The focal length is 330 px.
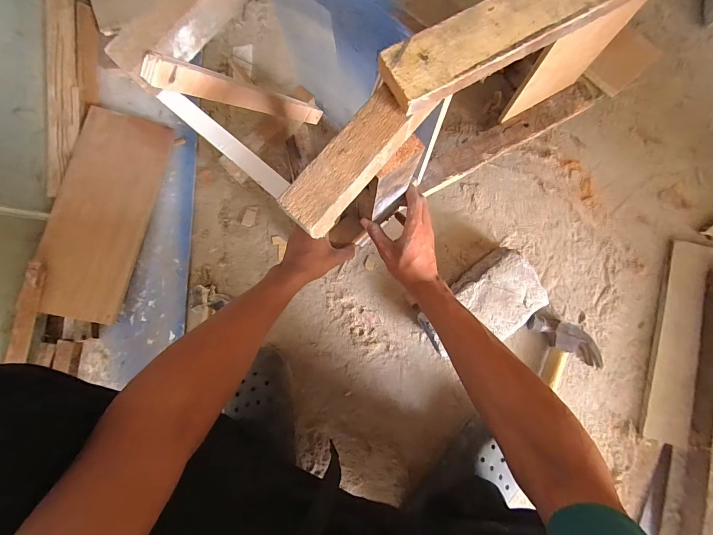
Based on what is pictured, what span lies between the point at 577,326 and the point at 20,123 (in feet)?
3.479

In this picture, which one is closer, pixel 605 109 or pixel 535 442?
pixel 535 442

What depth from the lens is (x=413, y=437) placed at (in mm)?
579

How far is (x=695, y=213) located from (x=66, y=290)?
1.144 meters

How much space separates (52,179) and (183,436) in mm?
620

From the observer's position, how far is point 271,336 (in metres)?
0.603

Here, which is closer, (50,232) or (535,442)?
(535,442)

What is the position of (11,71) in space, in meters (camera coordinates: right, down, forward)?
(-0.617, -0.351, 0.587)

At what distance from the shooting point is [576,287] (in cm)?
60.5

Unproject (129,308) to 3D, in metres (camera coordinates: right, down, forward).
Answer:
(-0.417, 0.074, 0.603)

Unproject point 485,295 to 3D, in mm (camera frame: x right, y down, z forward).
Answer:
(211, 46, 537)

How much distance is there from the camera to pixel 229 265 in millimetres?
626

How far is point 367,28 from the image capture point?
13.39 inches

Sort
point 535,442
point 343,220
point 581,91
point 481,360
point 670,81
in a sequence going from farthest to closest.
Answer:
point 670,81
point 581,91
point 343,220
point 481,360
point 535,442

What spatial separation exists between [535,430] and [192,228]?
2.056 ft

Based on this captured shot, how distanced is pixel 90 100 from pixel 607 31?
90.6 cm

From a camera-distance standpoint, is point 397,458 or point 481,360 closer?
point 481,360

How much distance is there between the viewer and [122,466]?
0.215 metres

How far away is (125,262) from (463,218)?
0.632 meters

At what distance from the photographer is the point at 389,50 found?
0.889ft

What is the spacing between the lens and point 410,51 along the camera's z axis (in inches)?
10.64

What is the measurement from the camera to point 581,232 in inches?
24.32

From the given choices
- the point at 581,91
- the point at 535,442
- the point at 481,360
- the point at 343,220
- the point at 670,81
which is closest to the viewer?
the point at 535,442
